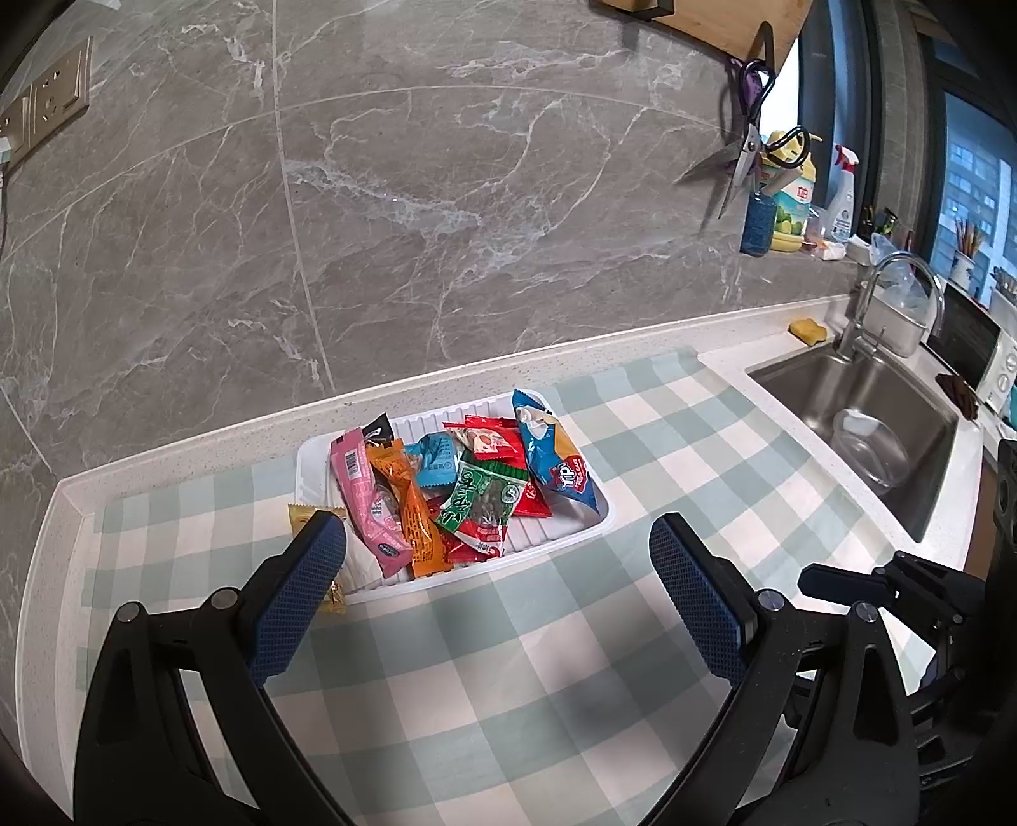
Operator: 100 mm of clearance, enough for the blue chip bag at pixel 553,458?
Robot: Yes
Operator: Tell me how far into the scene the white tray at pixel 560,537 sits, measured from the camera. Tell me briefly.
Robot: Looks like 372 mm.
